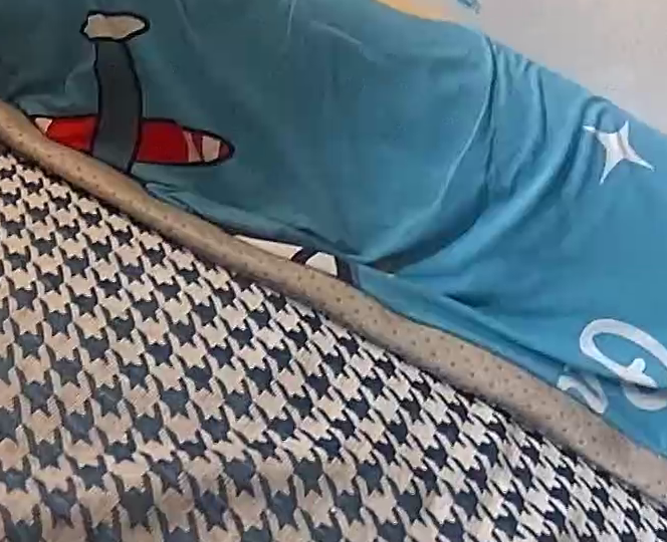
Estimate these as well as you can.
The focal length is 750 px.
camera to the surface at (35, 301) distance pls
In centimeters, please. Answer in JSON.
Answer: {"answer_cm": 36.8}
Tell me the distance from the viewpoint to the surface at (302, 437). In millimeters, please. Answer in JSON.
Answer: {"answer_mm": 357}
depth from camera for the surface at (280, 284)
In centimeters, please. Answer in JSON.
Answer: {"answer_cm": 45.0}
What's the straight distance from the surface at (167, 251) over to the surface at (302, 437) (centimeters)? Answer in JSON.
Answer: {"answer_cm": 15.5}
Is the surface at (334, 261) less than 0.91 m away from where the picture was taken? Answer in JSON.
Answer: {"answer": true}
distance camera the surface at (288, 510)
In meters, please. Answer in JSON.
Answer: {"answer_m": 0.321}
